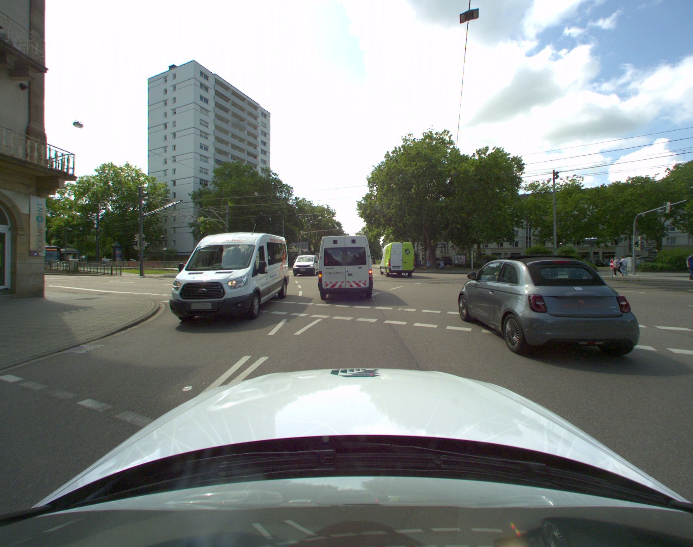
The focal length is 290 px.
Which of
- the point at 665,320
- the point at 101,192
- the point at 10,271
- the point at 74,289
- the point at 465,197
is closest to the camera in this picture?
the point at 665,320

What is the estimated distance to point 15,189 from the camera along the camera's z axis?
10.3 metres

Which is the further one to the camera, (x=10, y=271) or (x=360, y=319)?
(x=10, y=271)

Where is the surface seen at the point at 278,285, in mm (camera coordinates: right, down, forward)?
(-2399, 411, 10433)

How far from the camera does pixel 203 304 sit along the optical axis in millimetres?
7291

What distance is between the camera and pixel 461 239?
1809 inches

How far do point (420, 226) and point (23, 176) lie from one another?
44.7 meters

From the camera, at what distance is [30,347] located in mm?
5534

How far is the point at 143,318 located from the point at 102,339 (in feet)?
6.27

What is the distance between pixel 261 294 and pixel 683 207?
78823 millimetres

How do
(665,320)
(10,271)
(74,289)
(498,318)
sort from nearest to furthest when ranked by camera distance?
1. (498,318)
2. (665,320)
3. (10,271)
4. (74,289)

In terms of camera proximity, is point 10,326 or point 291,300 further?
point 291,300

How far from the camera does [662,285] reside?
1389 centimetres

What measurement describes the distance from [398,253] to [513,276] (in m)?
15.8

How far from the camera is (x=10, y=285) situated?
10.5 metres

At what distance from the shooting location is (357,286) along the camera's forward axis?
1019cm

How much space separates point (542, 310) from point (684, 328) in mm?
4444

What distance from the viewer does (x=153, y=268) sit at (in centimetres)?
4252

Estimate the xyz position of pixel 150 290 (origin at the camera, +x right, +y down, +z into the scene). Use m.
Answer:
(-10.64, 0.87, 16.12)

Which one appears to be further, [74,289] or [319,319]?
[74,289]

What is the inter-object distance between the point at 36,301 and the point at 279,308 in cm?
848

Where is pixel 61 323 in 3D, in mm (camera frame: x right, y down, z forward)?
(-6800, 1177, 7154)

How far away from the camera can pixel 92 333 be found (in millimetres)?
6506
